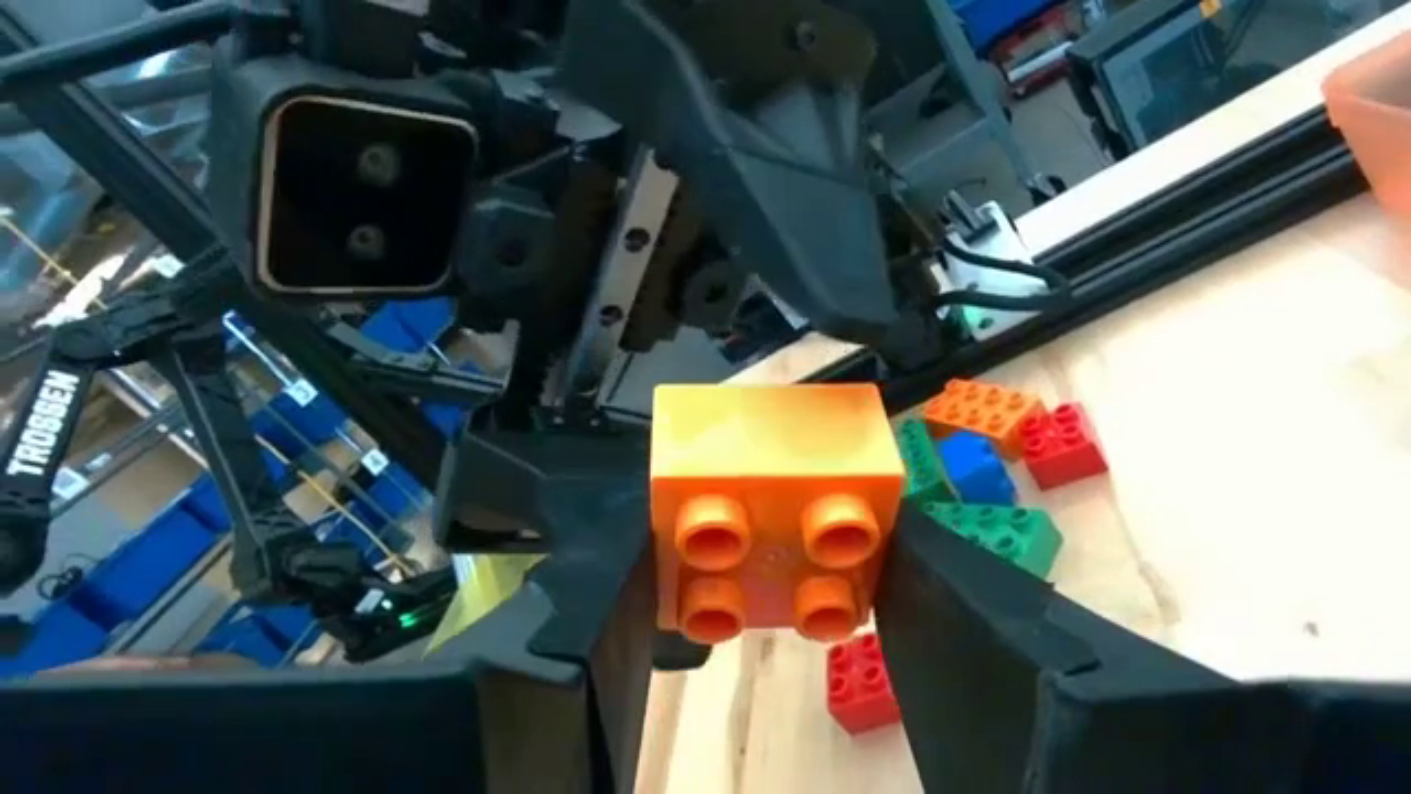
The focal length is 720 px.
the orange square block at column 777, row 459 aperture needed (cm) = 3
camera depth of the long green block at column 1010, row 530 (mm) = 313
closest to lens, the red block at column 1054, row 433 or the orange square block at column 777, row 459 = orange square block
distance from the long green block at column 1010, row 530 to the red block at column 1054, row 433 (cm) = 6
